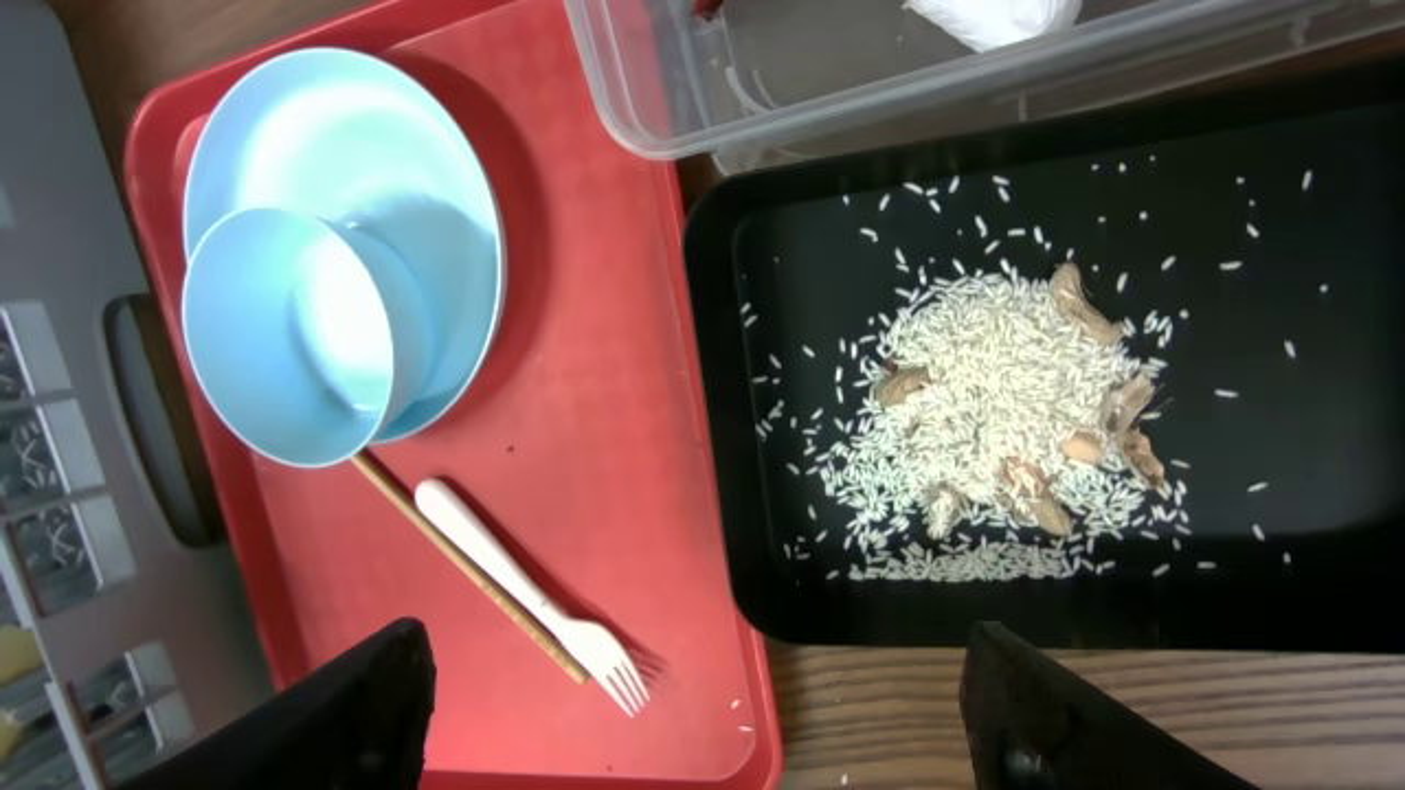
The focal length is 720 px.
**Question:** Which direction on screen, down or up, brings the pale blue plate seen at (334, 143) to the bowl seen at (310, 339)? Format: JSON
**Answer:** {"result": "down"}

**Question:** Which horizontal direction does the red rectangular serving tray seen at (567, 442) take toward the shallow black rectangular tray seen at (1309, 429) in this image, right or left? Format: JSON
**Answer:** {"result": "right"}

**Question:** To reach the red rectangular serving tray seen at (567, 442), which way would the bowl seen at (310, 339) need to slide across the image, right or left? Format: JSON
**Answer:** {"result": "right"}

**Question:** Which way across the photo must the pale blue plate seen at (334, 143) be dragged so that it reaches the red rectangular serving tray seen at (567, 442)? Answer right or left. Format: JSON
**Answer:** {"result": "right"}

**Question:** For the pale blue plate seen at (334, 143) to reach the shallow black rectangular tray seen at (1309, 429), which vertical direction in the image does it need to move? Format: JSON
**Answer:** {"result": "down"}

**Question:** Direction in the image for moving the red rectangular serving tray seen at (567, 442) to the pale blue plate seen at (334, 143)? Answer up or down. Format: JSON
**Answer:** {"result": "up"}

